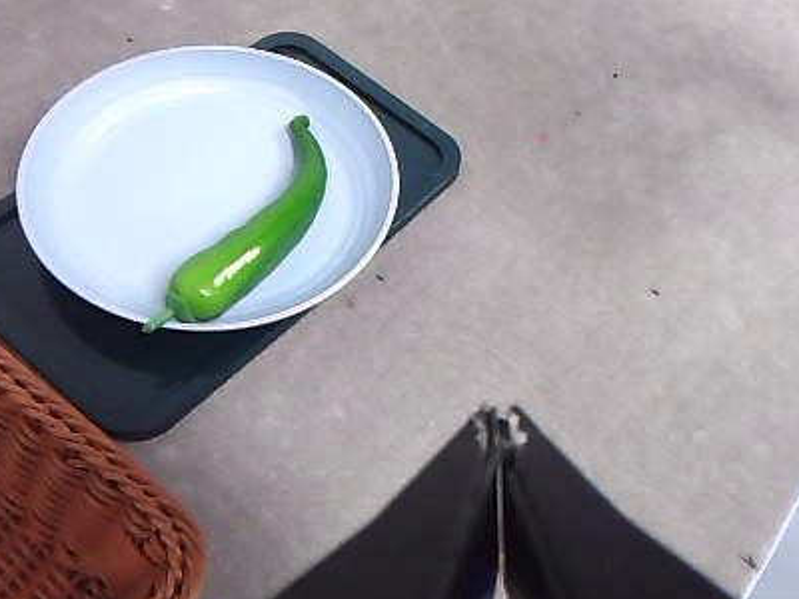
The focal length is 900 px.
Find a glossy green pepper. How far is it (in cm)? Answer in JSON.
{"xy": [230, 268], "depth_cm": 46.6}
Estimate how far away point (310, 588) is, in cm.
8.2
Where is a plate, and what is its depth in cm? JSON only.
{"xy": [158, 154], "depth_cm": 53.4}
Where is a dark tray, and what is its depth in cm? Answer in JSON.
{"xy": [132, 382], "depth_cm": 45.3}
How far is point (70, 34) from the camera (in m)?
0.584
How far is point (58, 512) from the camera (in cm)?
38.7
